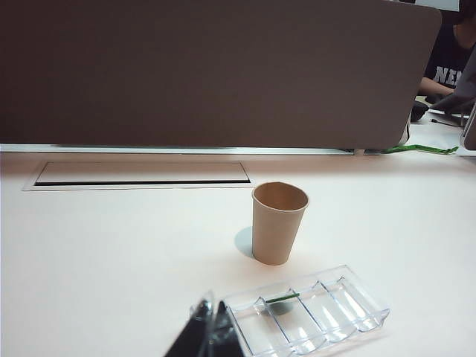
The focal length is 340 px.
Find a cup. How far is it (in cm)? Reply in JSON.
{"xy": [278, 227], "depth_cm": 40.8}
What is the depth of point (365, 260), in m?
0.47
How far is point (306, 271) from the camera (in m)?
0.44
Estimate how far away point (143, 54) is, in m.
0.61
